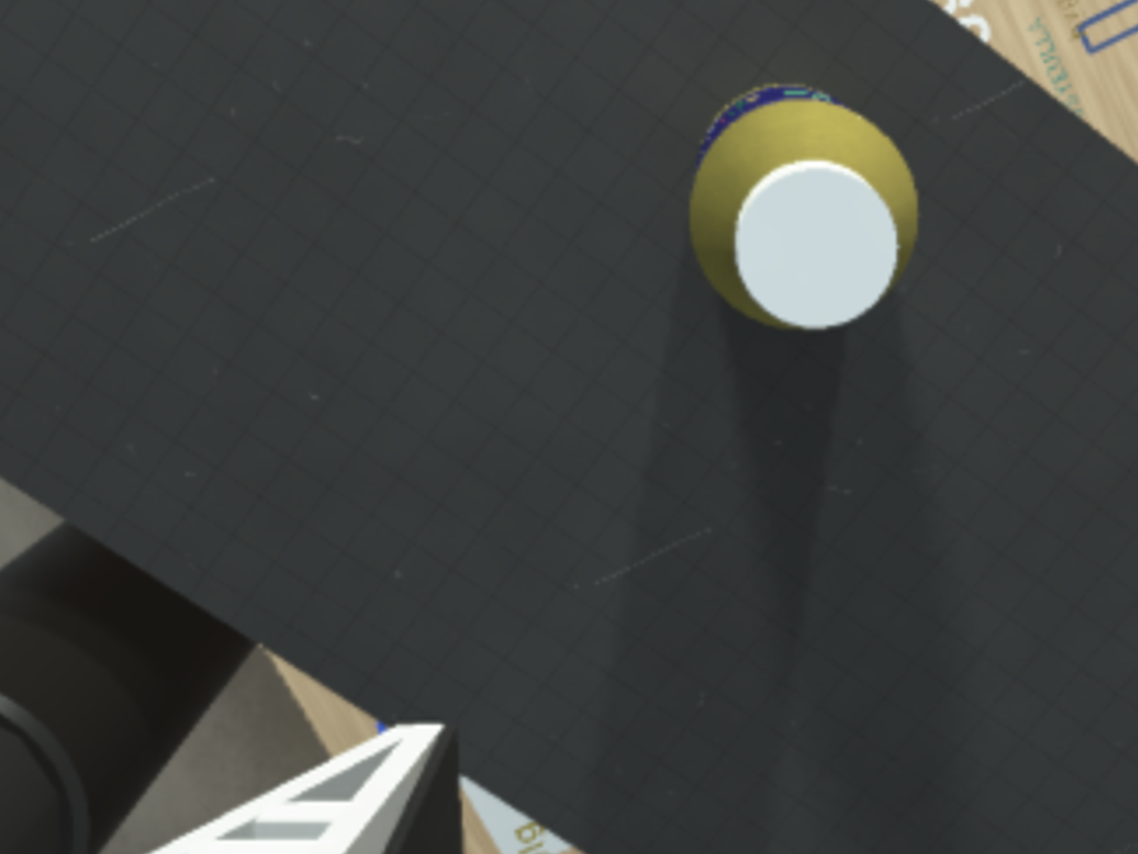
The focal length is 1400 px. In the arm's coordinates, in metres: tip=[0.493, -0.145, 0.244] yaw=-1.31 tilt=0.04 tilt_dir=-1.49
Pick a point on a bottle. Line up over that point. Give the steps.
Bottle: at (803, 211)
Spot straight below the gripper: (794, 305)
Gap right in the picture: about 0.001 m
Gap up in the picture: about 0.022 m
Picture right, in the arm's axes = (cos(yaw), sin(yaw)) = (cos(-1.31), sin(-1.31)) = (0.258, -0.966)
Picture up, in the arm's axes = (-sin(yaw), cos(yaw)) = (0.966, 0.258)
Move = gap right * picture right + gap up * picture up = 0.001 * (0.258, -0.966) + 0.022 * (0.966, 0.258) = (0.022, 0.005) m
Goal = tip + move = (0.493, -0.145) + (0.022, 0.005) = (0.515, -0.140) m
Length of the move = sqrt(0.022^2 + 0.005^2) = 0.023 m
Already lined up (within 0.02 m)? 0.023 >= 0.02, so no
